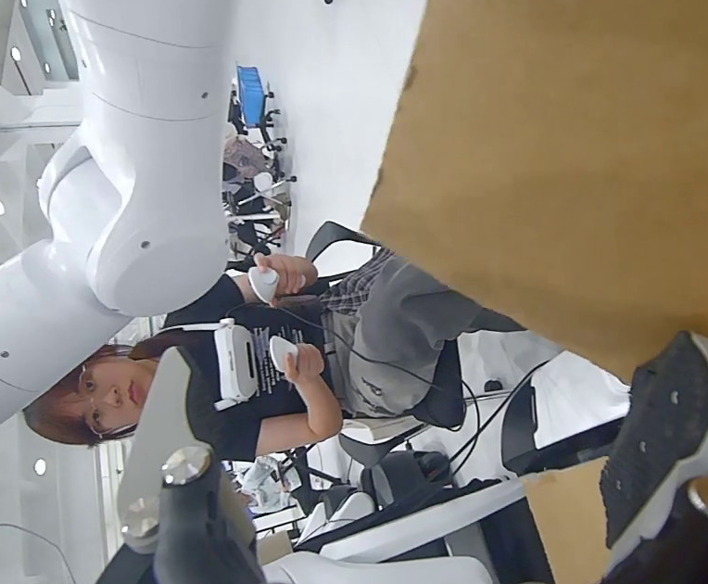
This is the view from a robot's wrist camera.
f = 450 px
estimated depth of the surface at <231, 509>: 8.5 cm
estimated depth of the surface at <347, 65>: 248.9 cm
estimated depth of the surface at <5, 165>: 492.9 cm
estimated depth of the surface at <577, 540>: 16.5 cm
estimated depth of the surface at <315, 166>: 316.8 cm
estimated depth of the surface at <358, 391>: 96.6 cm
